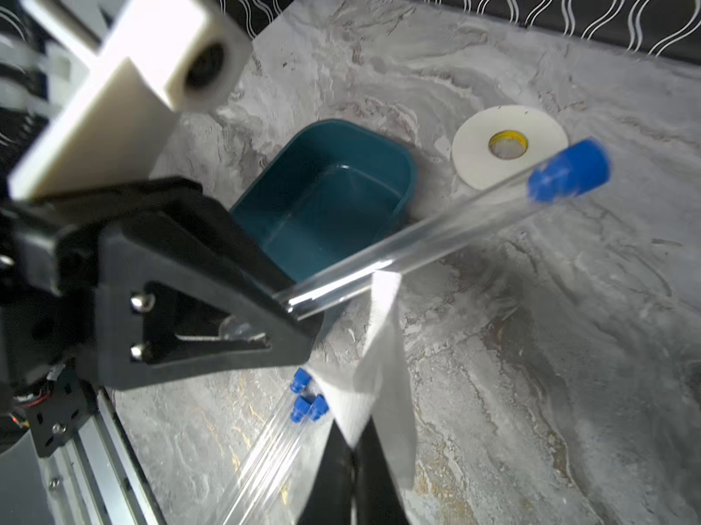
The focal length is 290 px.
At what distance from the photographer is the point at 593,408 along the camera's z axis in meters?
0.237

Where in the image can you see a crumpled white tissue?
(381,358)

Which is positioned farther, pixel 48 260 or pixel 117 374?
pixel 117 374

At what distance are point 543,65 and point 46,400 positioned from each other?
0.724 meters

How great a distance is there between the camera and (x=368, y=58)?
47.4 cm

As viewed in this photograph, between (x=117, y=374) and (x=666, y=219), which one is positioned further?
(x=666, y=219)

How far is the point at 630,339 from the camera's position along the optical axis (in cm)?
24.7

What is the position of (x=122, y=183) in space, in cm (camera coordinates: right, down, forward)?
(-9.2, -3.0, 12.1)

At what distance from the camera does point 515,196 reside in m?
0.097

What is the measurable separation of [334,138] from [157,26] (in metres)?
0.289

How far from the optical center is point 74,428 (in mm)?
342

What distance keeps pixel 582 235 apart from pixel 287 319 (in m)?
0.311

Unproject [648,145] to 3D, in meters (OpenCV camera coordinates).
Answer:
(0.319, -0.117, 0.304)

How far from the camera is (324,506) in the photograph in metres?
0.060

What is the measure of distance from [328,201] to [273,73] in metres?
0.298

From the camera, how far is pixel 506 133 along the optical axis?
0.346 meters

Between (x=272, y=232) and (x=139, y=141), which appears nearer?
(x=139, y=141)

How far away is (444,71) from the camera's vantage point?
16.53 inches
